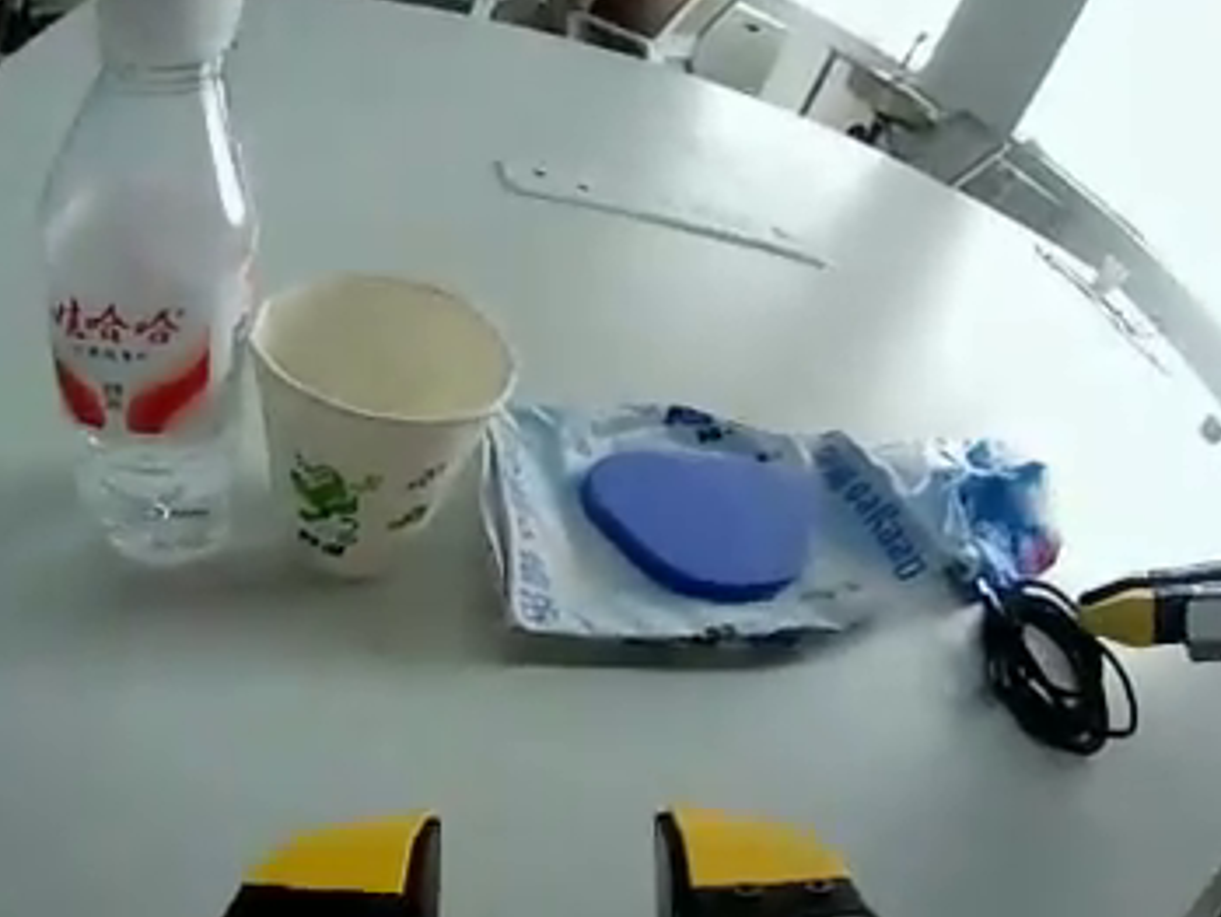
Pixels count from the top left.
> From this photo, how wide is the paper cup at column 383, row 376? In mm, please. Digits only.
67
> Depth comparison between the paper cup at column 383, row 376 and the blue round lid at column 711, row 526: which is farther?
blue round lid
